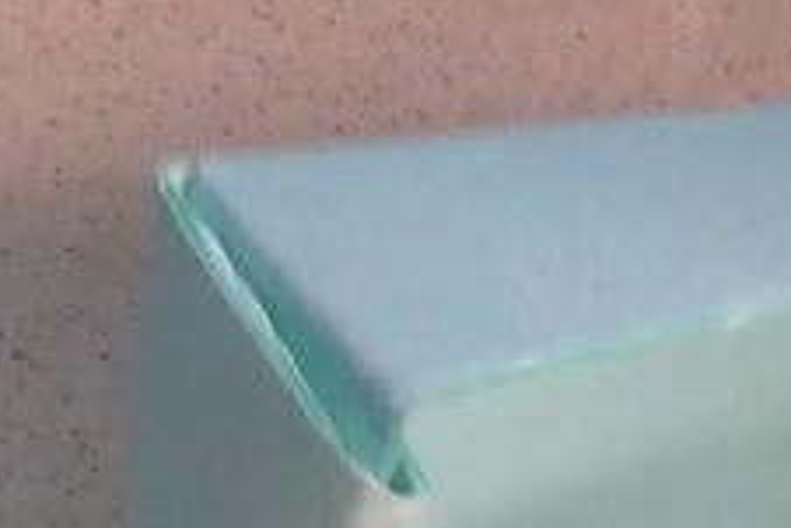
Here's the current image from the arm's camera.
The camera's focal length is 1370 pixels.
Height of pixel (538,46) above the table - 0 cm.
